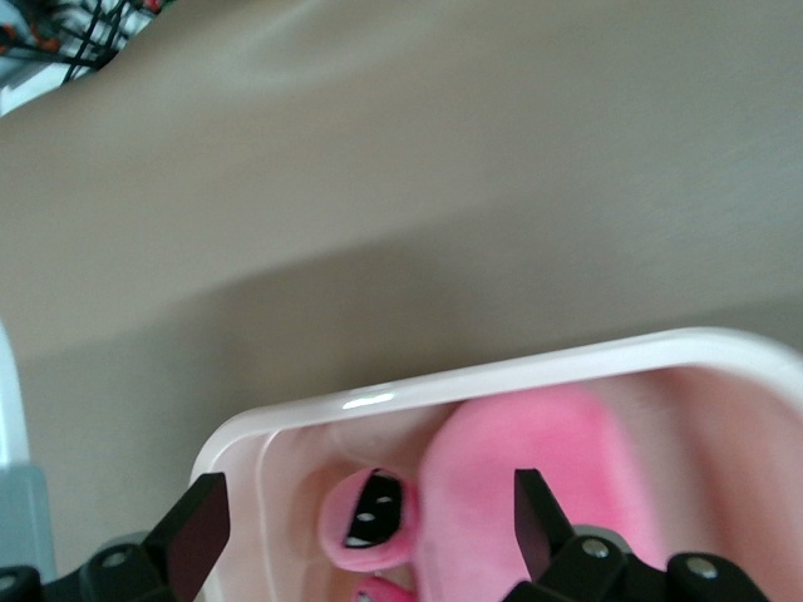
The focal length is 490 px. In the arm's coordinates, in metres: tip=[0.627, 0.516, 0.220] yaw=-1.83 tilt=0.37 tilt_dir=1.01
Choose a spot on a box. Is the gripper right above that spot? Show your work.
Box: at (313, 422)
Going straight down, the gripper lands at: (471, 393)
Error right in the picture ≈ -0.066 m
Error up in the picture ≈ -0.003 m
Picture right, in the arm's axes = (cos(yaw), sin(yaw)) = (cos(-1.83), sin(-1.83)) = (-0.256, -0.967)
Picture up, in the arm's axes = (-sin(yaw), cos(yaw)) = (0.967, -0.256)
Move = error right × picture right + error up × picture up = -0.066 × (-0.256, -0.967) + (-0.003) × (0.967, -0.256) = (0.014, 0.065) m
Goal = tip + move = (0.627, 0.516) + (0.014, 0.065) = (0.641, 0.581) m
Distance to move = √(0.014² + 0.065²) = 0.066 m
Lined up (within 0.02 m)? 0.066 ≥ 0.02, so no
